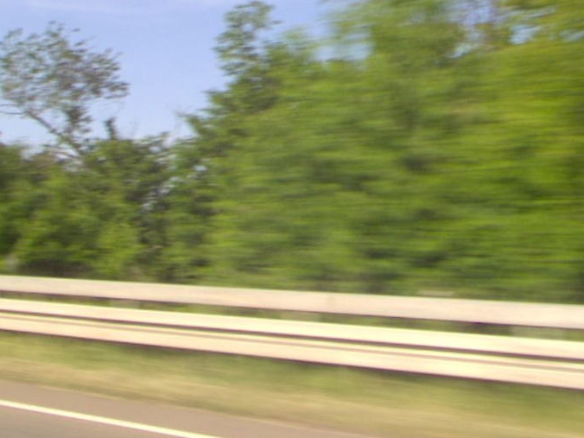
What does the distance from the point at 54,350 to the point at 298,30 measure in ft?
22.9

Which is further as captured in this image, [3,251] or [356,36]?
[3,251]

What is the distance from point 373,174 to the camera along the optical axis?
10.2 meters

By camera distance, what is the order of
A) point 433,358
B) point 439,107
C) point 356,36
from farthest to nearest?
point 356,36 > point 439,107 > point 433,358

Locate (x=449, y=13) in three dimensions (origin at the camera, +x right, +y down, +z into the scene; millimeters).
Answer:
(2024, -2544, 10936)

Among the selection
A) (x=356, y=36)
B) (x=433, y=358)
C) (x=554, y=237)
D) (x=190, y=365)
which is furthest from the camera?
(x=356, y=36)

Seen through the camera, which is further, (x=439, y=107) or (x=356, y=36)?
(x=356, y=36)

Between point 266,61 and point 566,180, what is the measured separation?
751 inches

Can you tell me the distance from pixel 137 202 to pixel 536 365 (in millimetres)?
25917

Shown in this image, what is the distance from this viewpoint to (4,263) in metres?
14.6

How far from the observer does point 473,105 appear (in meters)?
10.4

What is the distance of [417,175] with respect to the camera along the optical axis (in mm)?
10993

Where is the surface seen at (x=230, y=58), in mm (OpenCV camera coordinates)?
(-1984, -4921, 26915)

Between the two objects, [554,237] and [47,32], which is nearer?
[554,237]

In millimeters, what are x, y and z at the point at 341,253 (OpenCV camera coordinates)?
(592, 399, 10233)

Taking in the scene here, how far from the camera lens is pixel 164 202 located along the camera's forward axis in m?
31.1

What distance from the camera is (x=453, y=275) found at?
9.26 metres

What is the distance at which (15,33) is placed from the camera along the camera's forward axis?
102 feet

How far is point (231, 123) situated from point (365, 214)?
52.0 ft

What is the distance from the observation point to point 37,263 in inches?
648

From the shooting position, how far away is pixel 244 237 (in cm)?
1219

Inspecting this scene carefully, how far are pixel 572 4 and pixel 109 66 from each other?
26138 millimetres

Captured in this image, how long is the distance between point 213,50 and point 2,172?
12616mm
